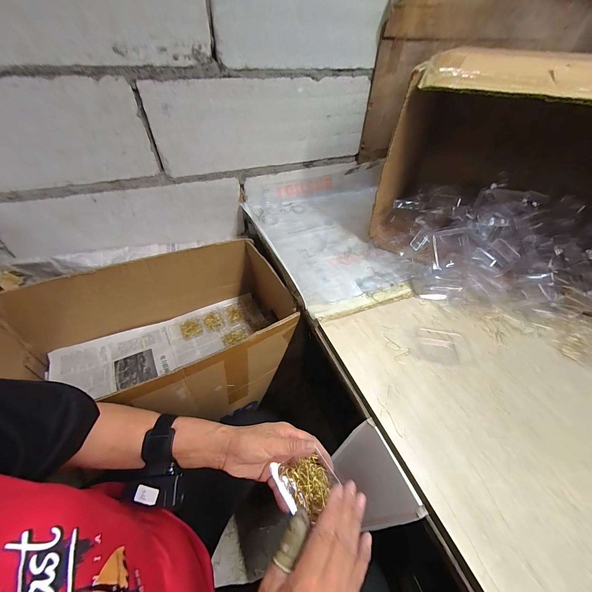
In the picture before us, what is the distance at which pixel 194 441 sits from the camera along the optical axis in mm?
332

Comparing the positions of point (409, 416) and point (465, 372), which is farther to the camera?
point (465, 372)

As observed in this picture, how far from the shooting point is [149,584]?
26.5cm

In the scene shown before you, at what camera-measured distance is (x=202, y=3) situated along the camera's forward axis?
477mm

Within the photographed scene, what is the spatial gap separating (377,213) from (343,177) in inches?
11.98

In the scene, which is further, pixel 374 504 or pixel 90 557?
pixel 374 504

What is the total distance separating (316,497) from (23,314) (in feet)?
2.305

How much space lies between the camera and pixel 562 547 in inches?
11.26

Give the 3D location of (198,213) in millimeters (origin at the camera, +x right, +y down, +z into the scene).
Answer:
(-293, -250, 783)

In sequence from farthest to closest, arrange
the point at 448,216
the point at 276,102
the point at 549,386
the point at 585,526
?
the point at 276,102
the point at 448,216
the point at 549,386
the point at 585,526

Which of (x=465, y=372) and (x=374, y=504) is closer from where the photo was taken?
(x=374, y=504)

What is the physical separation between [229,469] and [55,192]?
0.747 meters

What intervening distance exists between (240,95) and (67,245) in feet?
1.960

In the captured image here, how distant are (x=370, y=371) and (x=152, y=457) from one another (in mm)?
331

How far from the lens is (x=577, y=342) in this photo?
0.491 meters

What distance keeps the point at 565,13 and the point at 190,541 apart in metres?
1.639

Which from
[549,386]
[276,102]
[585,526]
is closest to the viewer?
[585,526]

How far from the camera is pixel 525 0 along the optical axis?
72.8 cm

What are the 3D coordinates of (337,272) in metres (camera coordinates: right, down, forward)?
(0.097, -0.056, 0.608)

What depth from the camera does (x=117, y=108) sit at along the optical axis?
566 mm

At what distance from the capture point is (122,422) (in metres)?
0.331

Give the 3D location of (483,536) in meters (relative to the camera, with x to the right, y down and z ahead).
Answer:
(0.207, 0.265, 0.286)

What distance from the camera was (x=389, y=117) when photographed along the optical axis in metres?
0.779
